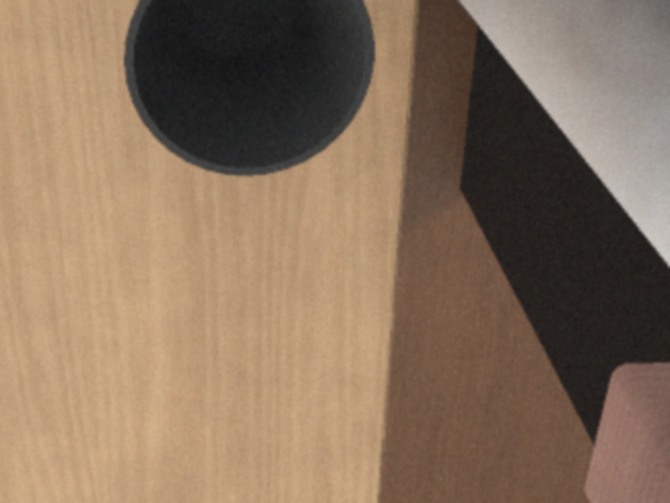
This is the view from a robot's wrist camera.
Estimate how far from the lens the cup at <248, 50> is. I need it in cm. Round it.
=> approximately 41 cm
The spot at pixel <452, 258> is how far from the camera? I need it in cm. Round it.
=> approximately 135 cm
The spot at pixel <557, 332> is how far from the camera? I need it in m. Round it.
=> approximately 0.98 m
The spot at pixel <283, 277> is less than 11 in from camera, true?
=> no
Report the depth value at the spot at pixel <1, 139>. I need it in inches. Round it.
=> approximately 17 in
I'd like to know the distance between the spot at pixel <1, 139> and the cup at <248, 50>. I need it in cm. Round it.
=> approximately 11 cm
